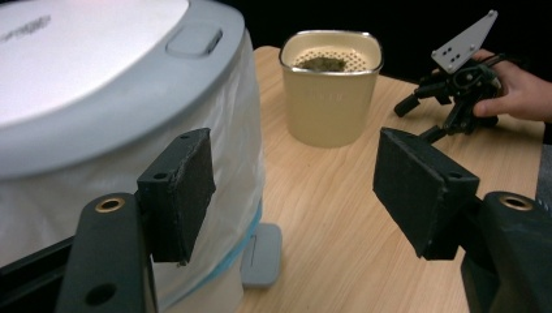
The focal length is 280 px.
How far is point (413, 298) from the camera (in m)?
0.283
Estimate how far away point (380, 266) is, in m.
0.307
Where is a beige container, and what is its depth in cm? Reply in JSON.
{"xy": [328, 95], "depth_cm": 38.0}
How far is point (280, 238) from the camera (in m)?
0.306
